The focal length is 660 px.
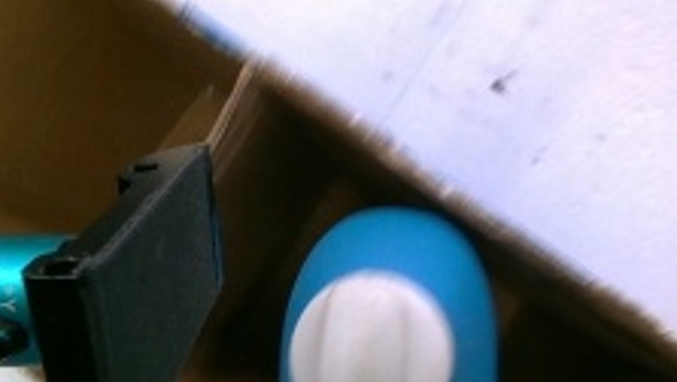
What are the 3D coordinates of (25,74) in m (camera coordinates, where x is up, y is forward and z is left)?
(0.043, 0.248, 0.113)

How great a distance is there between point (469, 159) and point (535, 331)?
89 millimetres

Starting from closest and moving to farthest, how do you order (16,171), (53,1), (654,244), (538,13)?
(53,1) < (16,171) < (654,244) < (538,13)

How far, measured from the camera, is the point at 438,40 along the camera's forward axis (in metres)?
0.339

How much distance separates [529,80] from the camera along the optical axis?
32.7 cm

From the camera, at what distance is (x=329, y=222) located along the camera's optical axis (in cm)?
32.7

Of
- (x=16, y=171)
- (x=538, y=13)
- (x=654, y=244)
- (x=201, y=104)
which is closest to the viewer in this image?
(x=16, y=171)

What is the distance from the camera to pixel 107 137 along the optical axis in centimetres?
31.3

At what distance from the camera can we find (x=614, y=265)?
0.305 metres

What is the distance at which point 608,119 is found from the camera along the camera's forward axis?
1.039 feet

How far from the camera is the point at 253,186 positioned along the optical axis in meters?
0.232

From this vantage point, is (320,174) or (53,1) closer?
(53,1)

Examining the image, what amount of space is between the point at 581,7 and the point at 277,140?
0.195 metres

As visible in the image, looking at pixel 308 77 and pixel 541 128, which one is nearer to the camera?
pixel 541 128

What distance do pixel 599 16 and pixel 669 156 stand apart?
0.080 m

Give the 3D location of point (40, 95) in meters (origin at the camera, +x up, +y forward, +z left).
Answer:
(0.037, 0.261, 0.113)

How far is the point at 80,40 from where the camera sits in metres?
0.260

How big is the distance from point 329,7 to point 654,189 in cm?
19.1

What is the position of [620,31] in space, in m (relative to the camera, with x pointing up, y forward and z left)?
(0.082, 0.323, -0.145)

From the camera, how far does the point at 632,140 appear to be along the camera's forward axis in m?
0.313

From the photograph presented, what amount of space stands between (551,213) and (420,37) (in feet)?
0.371

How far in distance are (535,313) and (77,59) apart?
8.90 inches

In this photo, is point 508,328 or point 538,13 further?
point 538,13
